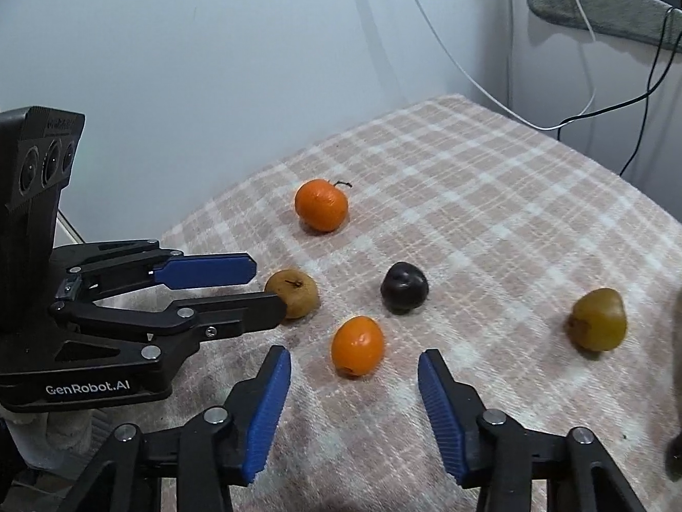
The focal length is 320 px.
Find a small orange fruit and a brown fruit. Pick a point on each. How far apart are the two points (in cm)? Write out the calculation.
Small orange fruit: at (358, 341), depth ≈ 14.0 cm
Brown fruit: at (293, 285), depth ≈ 16.3 cm
Gap across the image ≈ 4.1 cm
Depth gap = 16.3 - 14.0 = 2.3 cm
Distance = sqrt(gap across the image^2 + depth gap^2) = sqrt(4.1^2 + 2.3^2) = 4.7 cm
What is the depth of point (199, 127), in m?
0.246
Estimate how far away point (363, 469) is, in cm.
11.8
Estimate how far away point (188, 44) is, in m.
0.191
